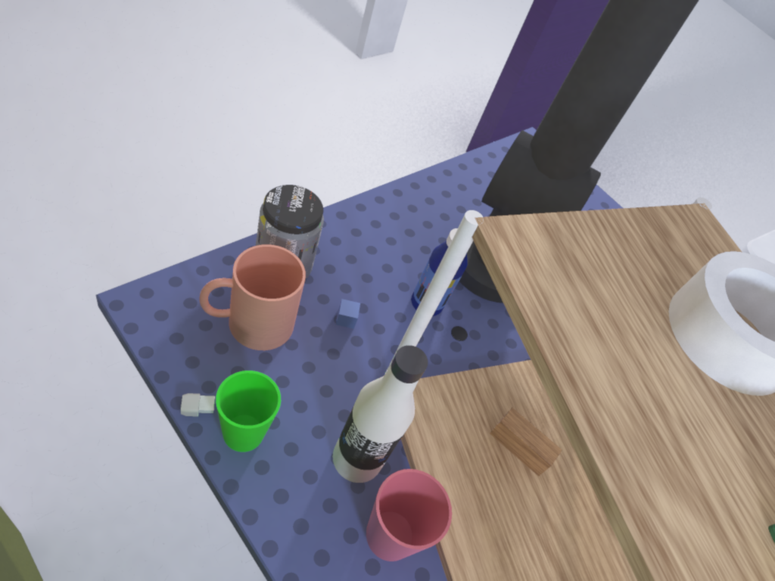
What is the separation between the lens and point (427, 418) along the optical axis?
2.489 ft

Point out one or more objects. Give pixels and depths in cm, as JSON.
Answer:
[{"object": "jar", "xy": [292, 222], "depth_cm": 75.5}, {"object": "coin", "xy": [459, 333], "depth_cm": 86.8}]

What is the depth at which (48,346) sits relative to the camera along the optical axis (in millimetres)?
1378

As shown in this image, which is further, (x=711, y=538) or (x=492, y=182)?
(x=492, y=182)

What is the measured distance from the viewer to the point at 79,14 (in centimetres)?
210.5

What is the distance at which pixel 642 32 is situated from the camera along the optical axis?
2.156 ft

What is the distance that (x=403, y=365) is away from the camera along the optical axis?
0.539 m

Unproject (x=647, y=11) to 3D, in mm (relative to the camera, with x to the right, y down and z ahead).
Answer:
(274, -294, 645)

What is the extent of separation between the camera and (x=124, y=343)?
0.744m

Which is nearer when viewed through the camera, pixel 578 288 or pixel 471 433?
pixel 578 288

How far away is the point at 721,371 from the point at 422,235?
0.550 m

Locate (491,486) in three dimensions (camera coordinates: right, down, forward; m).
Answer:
(0.123, 0.233, 0.726)

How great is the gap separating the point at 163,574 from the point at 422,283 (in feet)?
2.620

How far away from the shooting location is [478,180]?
1086 mm

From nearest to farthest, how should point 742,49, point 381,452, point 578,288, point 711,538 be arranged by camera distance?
point 711,538, point 578,288, point 381,452, point 742,49

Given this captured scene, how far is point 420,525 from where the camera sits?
665 mm

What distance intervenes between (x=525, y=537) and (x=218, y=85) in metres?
1.826

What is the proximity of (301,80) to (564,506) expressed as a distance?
6.074ft
